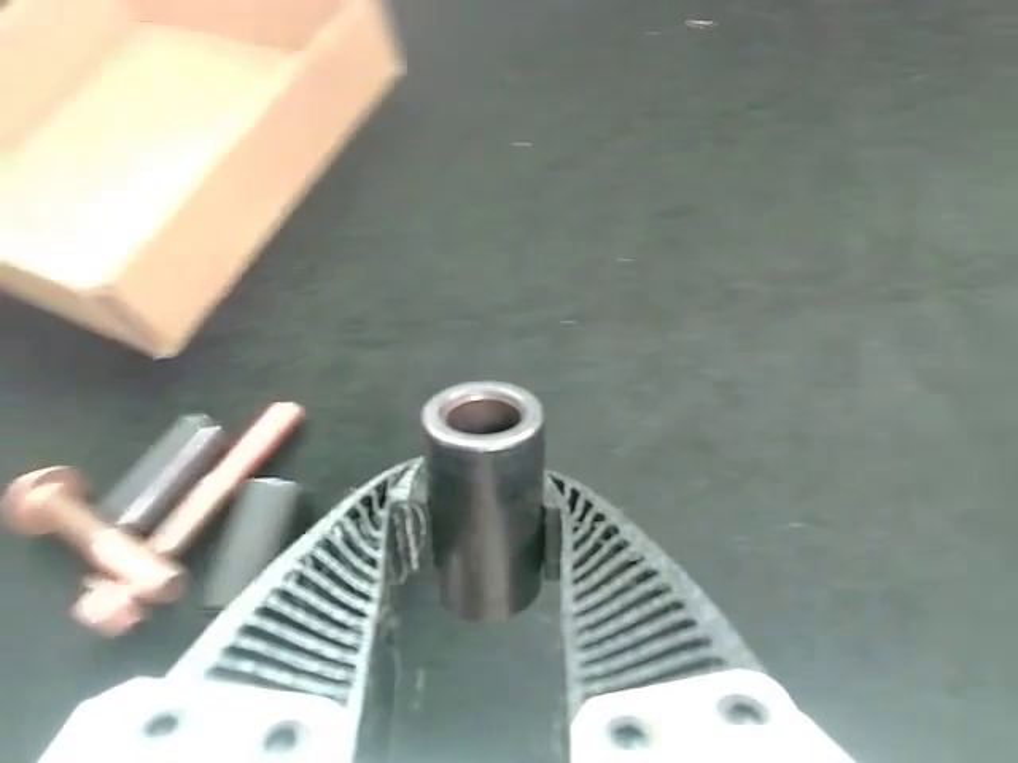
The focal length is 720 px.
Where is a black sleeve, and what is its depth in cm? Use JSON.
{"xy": [481, 479], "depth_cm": 10.6}
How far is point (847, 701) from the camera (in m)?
0.166
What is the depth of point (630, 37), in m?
0.309
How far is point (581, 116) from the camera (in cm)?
28.9
